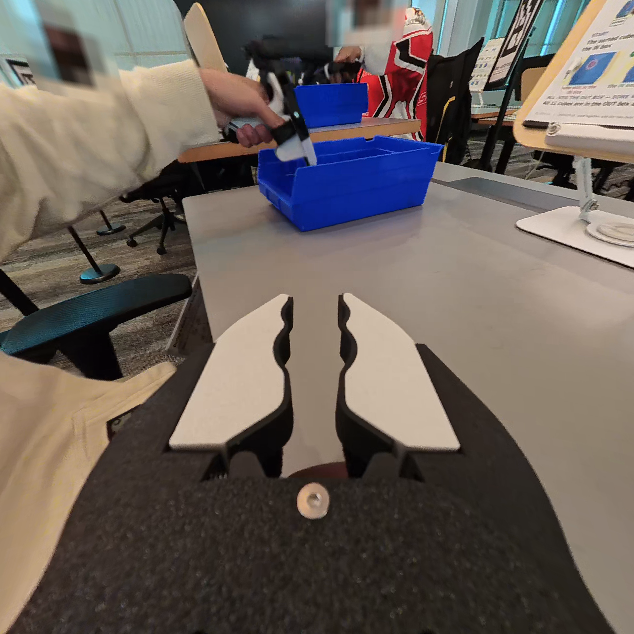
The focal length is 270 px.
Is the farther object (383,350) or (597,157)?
(597,157)

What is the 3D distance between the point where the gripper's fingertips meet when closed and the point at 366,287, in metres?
0.195

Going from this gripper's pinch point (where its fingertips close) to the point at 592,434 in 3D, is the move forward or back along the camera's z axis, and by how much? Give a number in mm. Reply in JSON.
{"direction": "forward", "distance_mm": 35}

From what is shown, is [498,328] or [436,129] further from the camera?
[436,129]

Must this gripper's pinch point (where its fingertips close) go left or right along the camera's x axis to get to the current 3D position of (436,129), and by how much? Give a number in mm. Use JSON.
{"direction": "right", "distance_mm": 611}

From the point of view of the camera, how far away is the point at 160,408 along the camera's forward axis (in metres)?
0.071

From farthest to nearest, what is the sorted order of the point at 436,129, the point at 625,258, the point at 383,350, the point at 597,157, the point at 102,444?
the point at 436,129
the point at 625,258
the point at 597,157
the point at 102,444
the point at 383,350

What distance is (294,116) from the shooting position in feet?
1.322

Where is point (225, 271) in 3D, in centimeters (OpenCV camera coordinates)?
(-12.8, -6.4, 37.4)

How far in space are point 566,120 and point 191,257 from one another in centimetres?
214.8

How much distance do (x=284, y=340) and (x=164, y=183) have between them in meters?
2.238

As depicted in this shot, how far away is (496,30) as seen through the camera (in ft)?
16.332

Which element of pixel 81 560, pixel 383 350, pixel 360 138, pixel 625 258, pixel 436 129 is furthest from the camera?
pixel 436 129

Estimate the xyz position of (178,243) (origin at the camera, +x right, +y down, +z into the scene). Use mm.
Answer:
(-1187, -631, 2273)

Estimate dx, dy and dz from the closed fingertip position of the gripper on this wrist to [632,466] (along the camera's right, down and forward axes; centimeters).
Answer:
(19.3, 10.1, 1.9)

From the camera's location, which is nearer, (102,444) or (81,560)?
(81,560)

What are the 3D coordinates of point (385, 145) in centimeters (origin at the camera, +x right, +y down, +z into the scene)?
(15.3, -38.4, 59.4)

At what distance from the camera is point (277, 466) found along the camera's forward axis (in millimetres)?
173

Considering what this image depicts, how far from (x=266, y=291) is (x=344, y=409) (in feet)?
0.899

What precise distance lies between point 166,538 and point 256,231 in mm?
481

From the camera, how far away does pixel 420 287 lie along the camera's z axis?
1.050ft

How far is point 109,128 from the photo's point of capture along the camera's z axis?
314 millimetres

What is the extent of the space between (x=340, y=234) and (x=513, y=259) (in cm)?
24.9

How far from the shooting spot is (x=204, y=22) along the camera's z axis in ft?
2.779

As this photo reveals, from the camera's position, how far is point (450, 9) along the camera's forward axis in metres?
4.551

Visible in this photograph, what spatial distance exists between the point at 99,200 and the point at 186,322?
25.1cm

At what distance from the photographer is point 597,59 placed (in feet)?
1.043
